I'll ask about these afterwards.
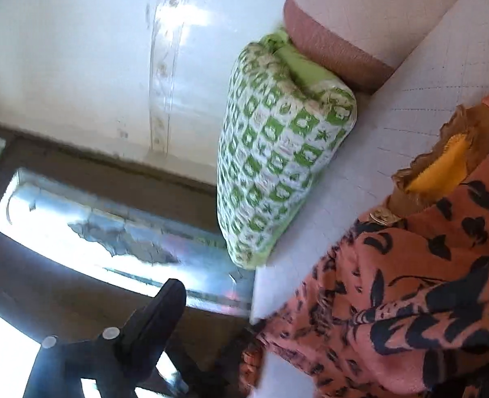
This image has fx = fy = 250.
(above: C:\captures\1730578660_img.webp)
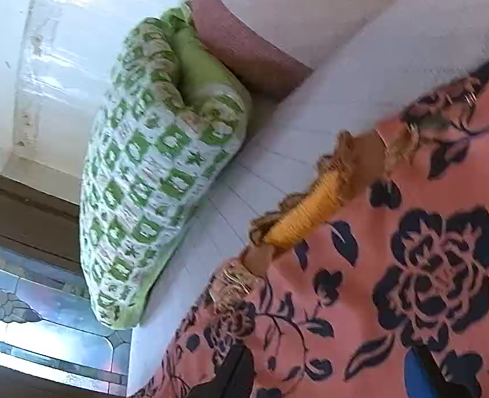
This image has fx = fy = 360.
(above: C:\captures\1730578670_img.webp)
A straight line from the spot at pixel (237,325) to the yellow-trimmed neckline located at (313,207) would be 117 mm long.
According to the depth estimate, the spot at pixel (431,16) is 262 mm from the camera.
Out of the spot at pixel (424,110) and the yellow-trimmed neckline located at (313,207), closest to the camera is the spot at pixel (424,110).
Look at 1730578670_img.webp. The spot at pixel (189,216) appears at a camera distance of 523 mm.
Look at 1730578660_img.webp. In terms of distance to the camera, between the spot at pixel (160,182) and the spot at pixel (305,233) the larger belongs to the spot at pixel (160,182).
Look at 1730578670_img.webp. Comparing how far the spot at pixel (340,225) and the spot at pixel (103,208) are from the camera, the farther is the spot at pixel (103,208).
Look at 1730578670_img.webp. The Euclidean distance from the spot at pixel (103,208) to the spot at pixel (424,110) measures 497 mm.
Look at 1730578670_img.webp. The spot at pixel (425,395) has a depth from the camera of 74 mm.
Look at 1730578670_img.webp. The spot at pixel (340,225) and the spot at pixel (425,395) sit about 146 mm from each other.
